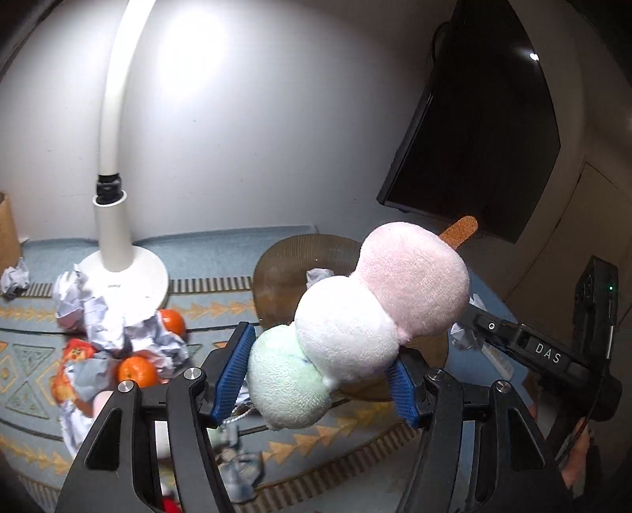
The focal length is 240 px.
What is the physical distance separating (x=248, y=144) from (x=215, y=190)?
84mm

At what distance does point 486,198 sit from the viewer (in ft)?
1.49

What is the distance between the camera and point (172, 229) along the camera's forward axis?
0.34 m

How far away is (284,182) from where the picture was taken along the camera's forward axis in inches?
14.72

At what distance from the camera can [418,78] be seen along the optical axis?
318 mm

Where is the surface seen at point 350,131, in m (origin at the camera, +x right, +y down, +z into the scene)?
(0.061, -0.217, 0.355)

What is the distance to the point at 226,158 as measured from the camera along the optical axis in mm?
308

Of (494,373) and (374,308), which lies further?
(494,373)

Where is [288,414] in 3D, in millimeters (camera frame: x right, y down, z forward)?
(-10, 62, 85)

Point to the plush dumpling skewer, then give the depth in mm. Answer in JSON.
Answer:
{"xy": [356, 328], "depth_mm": 92}

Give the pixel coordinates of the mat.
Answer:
(23,311)

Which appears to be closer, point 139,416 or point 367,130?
point 139,416

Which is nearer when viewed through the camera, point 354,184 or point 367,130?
point 367,130

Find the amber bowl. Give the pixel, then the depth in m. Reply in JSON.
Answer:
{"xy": [284, 260], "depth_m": 0.337}

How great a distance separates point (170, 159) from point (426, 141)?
0.36 metres

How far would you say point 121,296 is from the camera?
22.8cm

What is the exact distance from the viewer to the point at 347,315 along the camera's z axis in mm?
94

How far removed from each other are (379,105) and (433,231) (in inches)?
16.01

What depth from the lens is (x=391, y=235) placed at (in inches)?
3.76

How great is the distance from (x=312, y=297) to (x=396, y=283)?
0.04m
